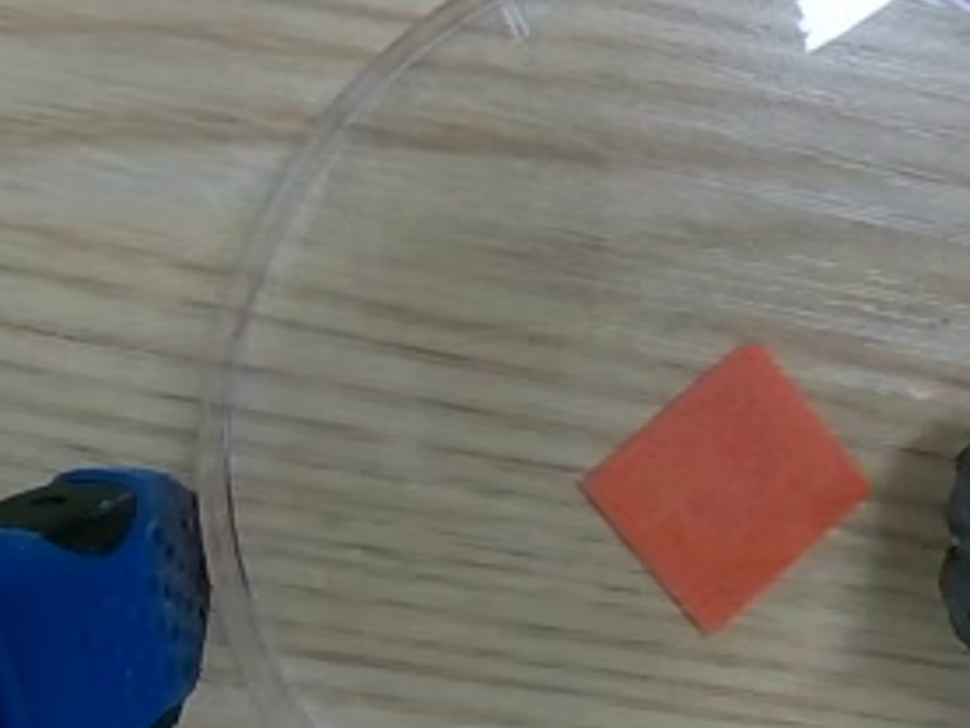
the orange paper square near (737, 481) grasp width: 0.8 inches
